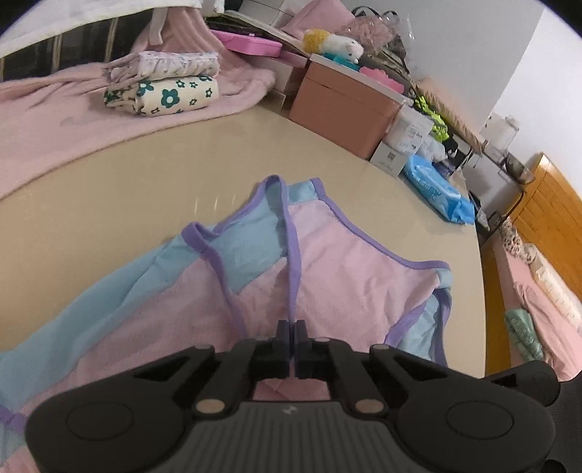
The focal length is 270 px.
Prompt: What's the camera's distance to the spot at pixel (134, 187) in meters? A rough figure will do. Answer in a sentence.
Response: Seen from the camera, the spot at pixel (134, 187) lies at a depth of 0.22 metres.

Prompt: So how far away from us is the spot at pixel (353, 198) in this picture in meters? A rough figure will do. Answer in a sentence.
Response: Along the camera's viewing axis, the spot at pixel (353, 198) is 0.34 metres out.

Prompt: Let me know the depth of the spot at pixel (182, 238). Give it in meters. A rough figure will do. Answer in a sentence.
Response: Seen from the camera, the spot at pixel (182, 238) lies at a depth of 0.18 metres.

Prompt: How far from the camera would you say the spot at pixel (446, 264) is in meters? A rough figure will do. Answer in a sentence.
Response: The camera depth at the spot at pixel (446, 264) is 0.27 metres.

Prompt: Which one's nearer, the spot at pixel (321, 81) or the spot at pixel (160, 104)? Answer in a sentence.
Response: Measured from the camera, the closer of the spot at pixel (321, 81) and the spot at pixel (160, 104) is the spot at pixel (160, 104).

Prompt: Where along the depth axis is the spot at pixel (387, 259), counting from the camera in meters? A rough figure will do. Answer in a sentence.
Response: The spot at pixel (387, 259) sits 0.27 metres from the camera.

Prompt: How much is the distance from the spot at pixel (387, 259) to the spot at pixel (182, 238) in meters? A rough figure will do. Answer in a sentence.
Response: A string stretched from the spot at pixel (387, 259) to the spot at pixel (182, 238) would measure 0.20 metres.

